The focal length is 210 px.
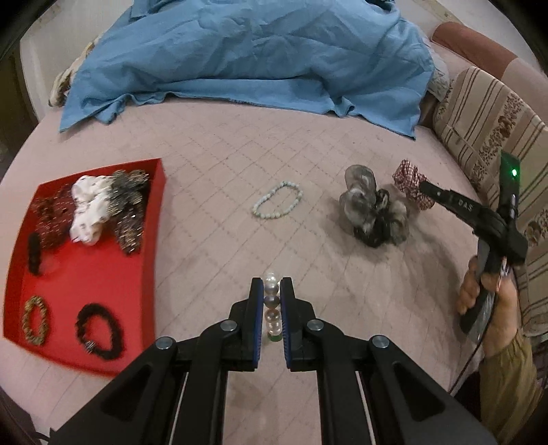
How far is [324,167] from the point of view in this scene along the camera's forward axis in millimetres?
300

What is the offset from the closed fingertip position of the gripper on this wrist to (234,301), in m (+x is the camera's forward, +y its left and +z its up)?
(0.053, 0.034, -0.031)

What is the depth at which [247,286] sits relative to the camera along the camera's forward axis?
0.633 feet

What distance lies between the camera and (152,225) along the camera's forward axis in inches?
7.30

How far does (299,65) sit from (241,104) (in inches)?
6.34

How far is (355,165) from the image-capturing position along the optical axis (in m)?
0.231

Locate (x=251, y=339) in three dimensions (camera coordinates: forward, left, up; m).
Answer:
(0.073, 0.008, -0.043)

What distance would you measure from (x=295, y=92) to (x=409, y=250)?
15.64 inches

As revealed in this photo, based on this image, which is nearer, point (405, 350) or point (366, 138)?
point (405, 350)

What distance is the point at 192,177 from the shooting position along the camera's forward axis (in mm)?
253

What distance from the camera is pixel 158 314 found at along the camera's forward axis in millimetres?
162

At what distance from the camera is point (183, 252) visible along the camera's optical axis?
7.88 inches

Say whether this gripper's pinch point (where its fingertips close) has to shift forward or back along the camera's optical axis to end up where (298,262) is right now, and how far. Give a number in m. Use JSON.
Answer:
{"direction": "forward", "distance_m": 0.084}

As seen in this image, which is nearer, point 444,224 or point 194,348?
point 194,348

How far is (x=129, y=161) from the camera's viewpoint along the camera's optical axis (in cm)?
25.5

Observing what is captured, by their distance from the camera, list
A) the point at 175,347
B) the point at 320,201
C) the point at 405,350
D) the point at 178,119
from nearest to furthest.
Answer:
the point at 175,347 → the point at 405,350 → the point at 320,201 → the point at 178,119

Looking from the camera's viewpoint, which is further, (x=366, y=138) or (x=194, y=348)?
(x=366, y=138)

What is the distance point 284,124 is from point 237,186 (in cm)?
17.8

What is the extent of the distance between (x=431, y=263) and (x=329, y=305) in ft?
0.586

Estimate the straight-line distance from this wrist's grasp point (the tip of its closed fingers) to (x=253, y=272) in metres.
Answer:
0.074

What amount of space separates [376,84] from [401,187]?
359 millimetres

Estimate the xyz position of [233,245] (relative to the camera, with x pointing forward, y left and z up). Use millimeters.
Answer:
(214, 40, -17)

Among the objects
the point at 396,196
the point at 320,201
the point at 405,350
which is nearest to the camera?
the point at 405,350

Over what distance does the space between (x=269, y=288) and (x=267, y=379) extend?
10.1 centimetres

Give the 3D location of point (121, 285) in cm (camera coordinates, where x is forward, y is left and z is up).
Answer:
(16.4, 15.0, -5.6)

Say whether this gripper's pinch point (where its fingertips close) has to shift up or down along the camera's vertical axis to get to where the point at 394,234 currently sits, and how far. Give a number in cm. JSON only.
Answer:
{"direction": "up", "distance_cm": 2.9}

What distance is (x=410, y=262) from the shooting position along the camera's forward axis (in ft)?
0.763
